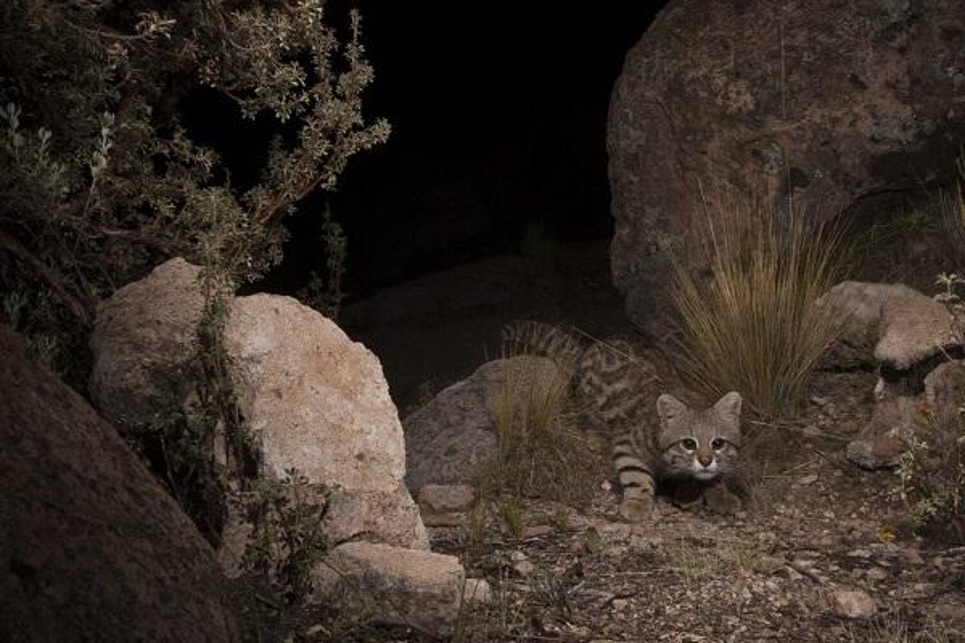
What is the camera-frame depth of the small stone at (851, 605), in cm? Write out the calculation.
Opposite edges: (832, 603), (876, 603)
Actual size across the view ≈ 16.7 cm
Size in pixels = 876 - 832 = 44 px
Focal length ≈ 1390 px
Depth = focal length * actual size / size in pixels = 1390 * 16.7 / 44 = 527.6 cm
